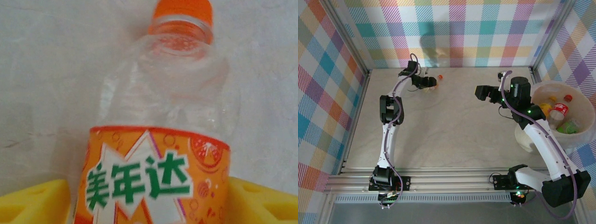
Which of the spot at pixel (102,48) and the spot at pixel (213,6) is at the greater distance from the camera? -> The spot at pixel (213,6).
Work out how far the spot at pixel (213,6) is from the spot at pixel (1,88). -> 5.7 inches.
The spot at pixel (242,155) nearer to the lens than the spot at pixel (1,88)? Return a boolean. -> False
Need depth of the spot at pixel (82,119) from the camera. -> 4.0 inches.
